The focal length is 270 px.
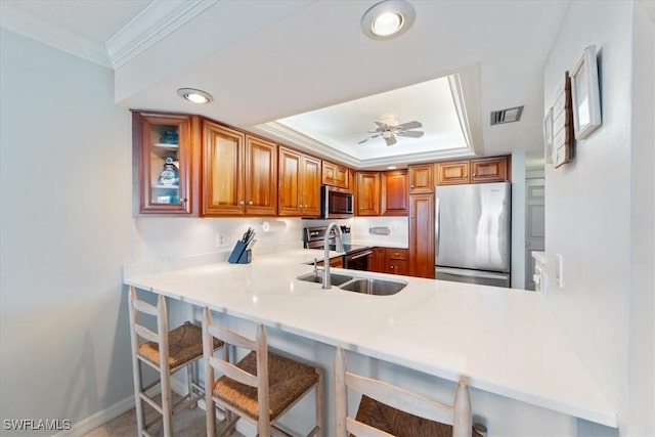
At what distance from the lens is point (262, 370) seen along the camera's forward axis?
40.0 inches

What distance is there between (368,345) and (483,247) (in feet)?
9.02

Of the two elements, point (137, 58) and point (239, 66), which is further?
point (137, 58)

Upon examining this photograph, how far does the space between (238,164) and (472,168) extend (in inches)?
109

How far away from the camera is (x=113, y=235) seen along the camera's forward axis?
181 cm

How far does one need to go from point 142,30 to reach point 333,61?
1.08 m

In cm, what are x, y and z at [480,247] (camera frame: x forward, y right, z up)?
(313, 179, -33)

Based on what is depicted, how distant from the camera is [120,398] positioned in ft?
6.12

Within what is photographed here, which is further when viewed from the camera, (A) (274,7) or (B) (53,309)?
(B) (53,309)

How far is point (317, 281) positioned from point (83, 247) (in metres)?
1.55

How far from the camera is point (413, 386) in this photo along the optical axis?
110cm

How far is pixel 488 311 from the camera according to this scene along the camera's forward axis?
1.23 m

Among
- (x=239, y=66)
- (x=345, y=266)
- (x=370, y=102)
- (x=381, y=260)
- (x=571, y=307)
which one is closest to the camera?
(x=571, y=307)

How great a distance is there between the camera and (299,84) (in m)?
1.52

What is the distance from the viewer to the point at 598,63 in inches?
26.2

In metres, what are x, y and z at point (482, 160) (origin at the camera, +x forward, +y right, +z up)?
(3.26, 1.88, 0.71)

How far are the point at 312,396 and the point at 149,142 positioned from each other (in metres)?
1.98

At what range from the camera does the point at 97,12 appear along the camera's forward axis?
1401mm

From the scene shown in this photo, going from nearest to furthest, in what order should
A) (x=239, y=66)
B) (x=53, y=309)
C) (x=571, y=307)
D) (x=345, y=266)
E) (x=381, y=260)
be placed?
(x=571, y=307), (x=239, y=66), (x=53, y=309), (x=345, y=266), (x=381, y=260)

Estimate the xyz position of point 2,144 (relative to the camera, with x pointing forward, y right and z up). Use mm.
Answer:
(1392, -1684, 382)

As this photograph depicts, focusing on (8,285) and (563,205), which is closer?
(563,205)

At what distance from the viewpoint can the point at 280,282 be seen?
1.78m

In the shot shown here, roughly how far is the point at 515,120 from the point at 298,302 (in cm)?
206
